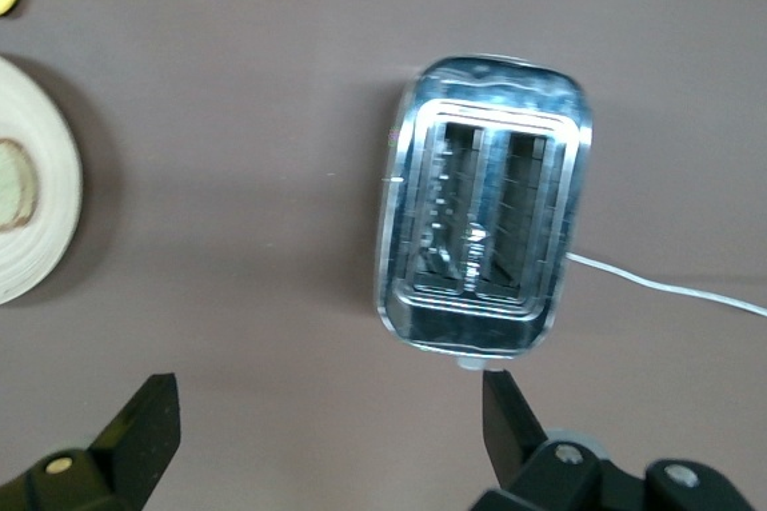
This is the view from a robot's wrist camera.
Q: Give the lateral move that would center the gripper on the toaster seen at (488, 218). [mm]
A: right by 114 millimeters
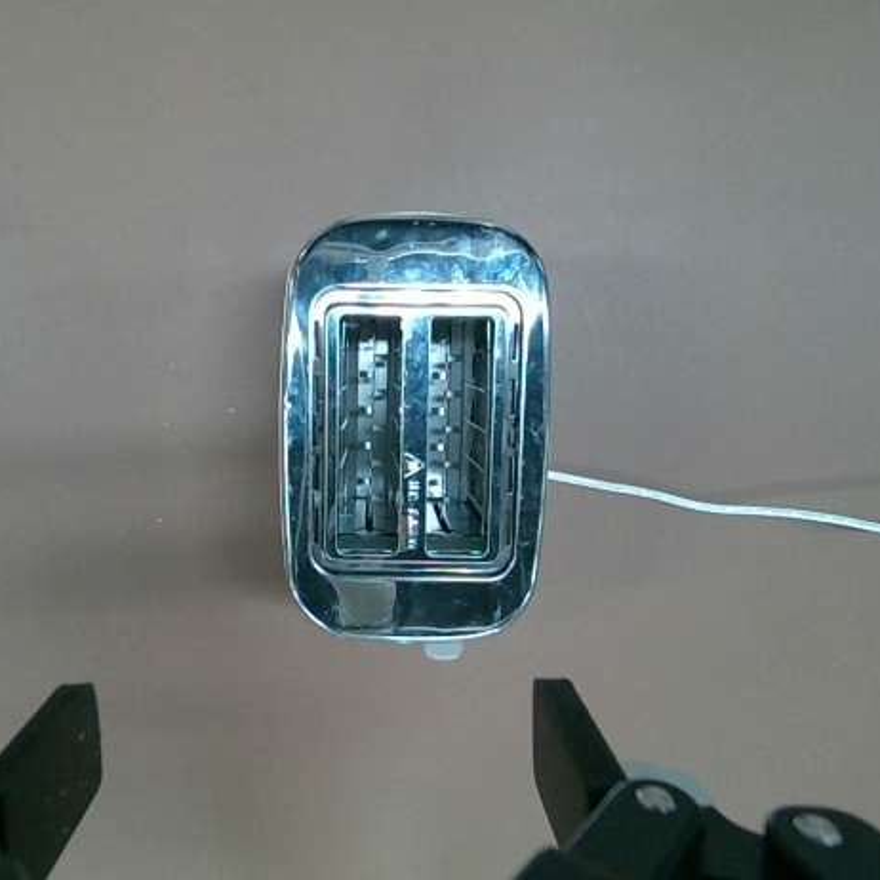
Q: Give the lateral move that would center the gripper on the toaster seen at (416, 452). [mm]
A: right by 43 millimeters
